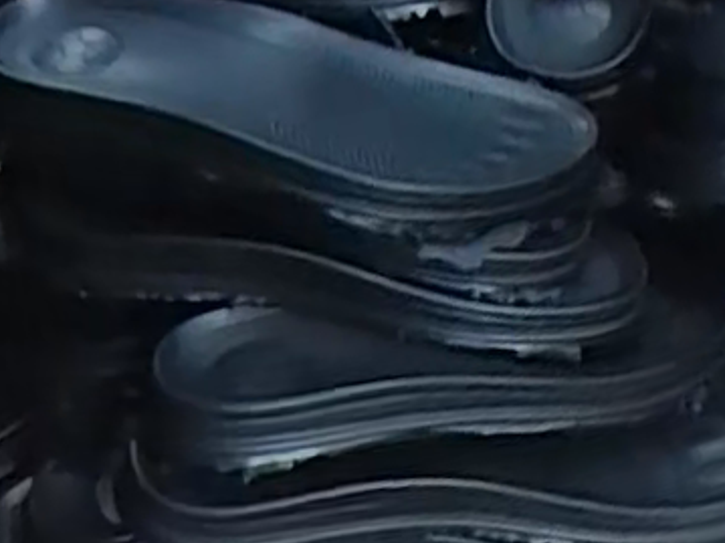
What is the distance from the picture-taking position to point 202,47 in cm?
47.2

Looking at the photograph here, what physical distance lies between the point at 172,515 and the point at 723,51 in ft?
0.840

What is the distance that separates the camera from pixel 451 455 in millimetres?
409

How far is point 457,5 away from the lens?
21.00 inches

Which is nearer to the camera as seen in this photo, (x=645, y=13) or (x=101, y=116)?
(x=101, y=116)

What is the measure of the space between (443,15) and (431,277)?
15.0 centimetres

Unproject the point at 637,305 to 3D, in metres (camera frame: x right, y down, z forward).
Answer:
(0.099, 0.012, 0.443)

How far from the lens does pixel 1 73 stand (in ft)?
1.496

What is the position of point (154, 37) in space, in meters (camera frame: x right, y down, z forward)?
(-0.079, -0.089, 0.460)

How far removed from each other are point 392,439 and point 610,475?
0.083m

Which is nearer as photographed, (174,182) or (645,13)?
(174,182)

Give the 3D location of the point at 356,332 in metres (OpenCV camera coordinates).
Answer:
(-0.002, 0.022, 0.451)

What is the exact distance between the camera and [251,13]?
18.96 inches

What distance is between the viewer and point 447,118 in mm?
456

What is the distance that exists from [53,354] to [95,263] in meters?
0.081

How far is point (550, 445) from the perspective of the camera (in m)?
0.419

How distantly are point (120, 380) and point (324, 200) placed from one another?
12.8 centimetres

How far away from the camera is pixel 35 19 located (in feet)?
1.570

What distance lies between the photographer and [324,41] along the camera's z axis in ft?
1.589

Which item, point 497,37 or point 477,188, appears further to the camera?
point 497,37

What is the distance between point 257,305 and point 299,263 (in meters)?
0.026

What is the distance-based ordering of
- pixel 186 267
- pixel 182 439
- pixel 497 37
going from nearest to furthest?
pixel 182 439 → pixel 186 267 → pixel 497 37

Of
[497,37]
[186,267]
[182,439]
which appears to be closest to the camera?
[182,439]
